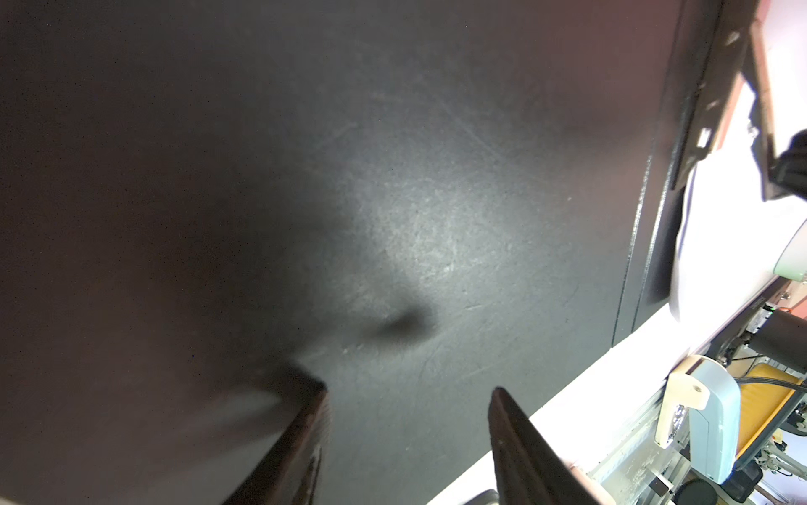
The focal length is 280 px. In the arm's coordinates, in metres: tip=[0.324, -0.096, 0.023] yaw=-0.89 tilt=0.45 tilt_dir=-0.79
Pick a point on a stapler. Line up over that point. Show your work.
Stapler: pixel (702, 392)
Spot straight below the gripper: (387, 381)
Error right in the picture ≈ 0.363 m
Error up in the picture ≈ -0.175 m
Picture right, in the arm's axes = (cos(yaw), sin(yaw)) = (cos(-0.89), sin(-0.89)) = (0.629, -0.777)
Picture up, in the arm's axes = (-sin(yaw), cos(yaw)) = (0.777, 0.629)
Move = error right * picture right + error up * picture up = 0.363 * (0.629, -0.777) + (-0.175) * (0.777, 0.629) = (0.092, -0.392) m
Goal = tip + move = (0.324, -0.096) + (0.092, -0.392) = (0.416, -0.488) m
Distance to move = sqrt(0.092^2 + (-0.392)^2) = 0.403 m
Already lined up (within 0.02 m)? 0.403 >= 0.02, so no
